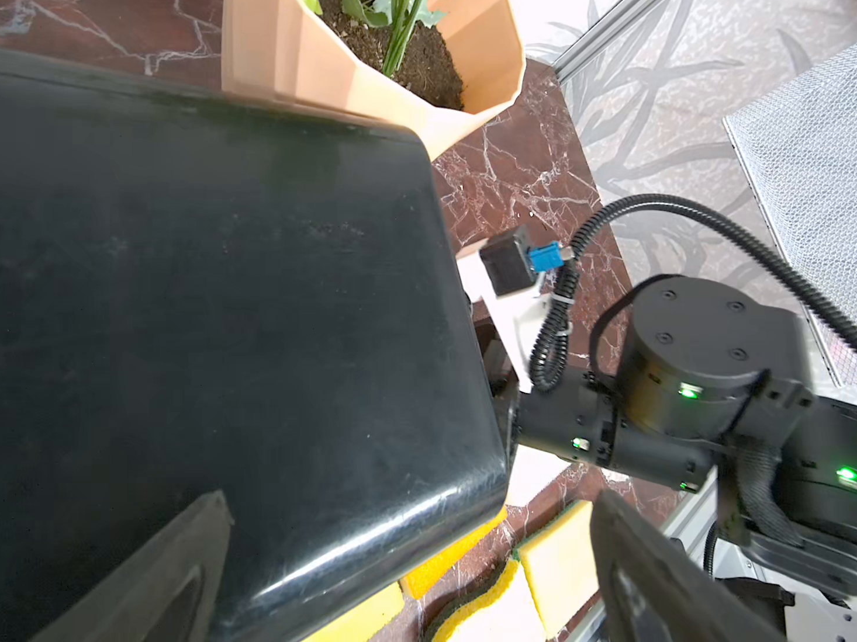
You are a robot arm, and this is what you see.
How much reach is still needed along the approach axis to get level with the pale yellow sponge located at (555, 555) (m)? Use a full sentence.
Ignoring sideways offset, the pale yellow sponge located at (555, 555) is ahead of the fingertips along the gripper's axis by 0.172 m.

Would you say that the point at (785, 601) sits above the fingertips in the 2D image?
No.

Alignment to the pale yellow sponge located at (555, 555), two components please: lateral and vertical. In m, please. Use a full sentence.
Centering the claw on the pale yellow sponge located at (555, 555) means moving it 0.147 m right and 0.305 m down.

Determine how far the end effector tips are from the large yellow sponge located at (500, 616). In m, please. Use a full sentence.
Distance from the claw tips to the large yellow sponge located at (500, 616) is estimated at 0.327 m.

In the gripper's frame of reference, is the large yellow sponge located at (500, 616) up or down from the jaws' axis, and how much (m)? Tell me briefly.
It's 0.295 m down in the gripper's frame.

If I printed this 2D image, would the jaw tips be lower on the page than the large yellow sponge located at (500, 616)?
No.

